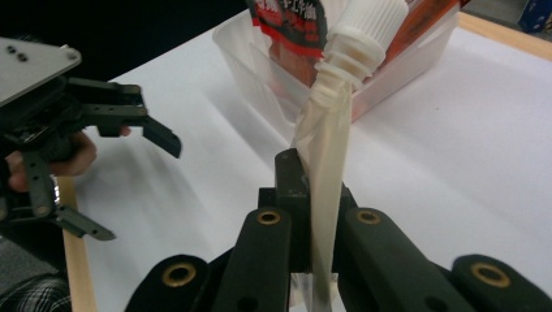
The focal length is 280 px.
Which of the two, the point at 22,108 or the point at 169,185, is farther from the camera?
the point at 169,185

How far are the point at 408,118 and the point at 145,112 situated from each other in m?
0.253

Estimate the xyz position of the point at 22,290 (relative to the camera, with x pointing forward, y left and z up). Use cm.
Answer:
(34.2, 30.7, -16.4)

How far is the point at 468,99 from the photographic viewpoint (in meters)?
0.292

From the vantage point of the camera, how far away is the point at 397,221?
23.4cm

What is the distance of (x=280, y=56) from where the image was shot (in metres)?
0.287

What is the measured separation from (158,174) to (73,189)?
106mm

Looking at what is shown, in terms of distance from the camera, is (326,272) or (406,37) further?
(406,37)

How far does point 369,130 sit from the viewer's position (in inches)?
11.52

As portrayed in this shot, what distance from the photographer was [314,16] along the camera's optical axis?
0.702 ft

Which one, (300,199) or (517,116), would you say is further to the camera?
(517,116)

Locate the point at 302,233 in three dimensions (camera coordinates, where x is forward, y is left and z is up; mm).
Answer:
(80, -8, -22)

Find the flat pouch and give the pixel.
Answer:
(326, 150)

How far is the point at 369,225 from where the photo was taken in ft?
0.222

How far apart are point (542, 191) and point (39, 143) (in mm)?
393

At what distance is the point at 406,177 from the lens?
255mm

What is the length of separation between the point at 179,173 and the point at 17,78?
0.511ft

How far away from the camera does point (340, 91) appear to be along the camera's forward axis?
8.2 cm
